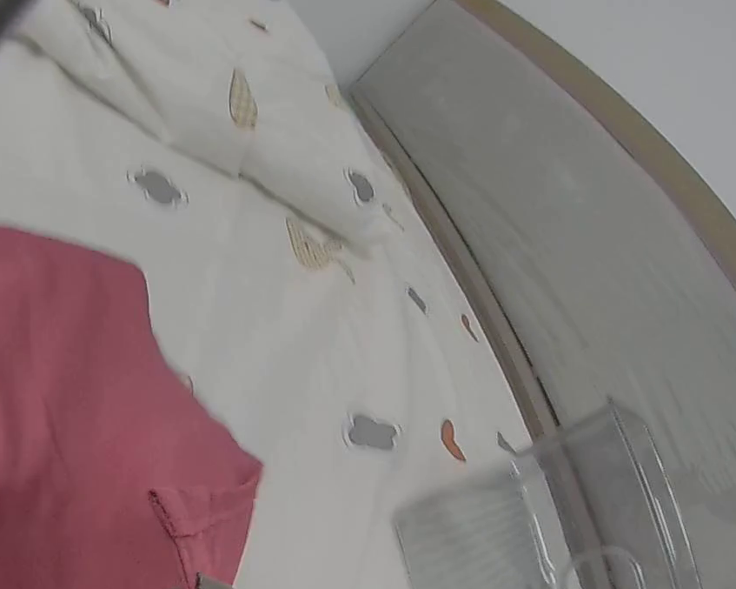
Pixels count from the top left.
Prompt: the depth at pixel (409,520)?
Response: Roughly 284mm.

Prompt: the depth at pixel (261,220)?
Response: Roughly 368mm.

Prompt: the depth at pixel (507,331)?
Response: Roughly 722mm.

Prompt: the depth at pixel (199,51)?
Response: Roughly 333mm.

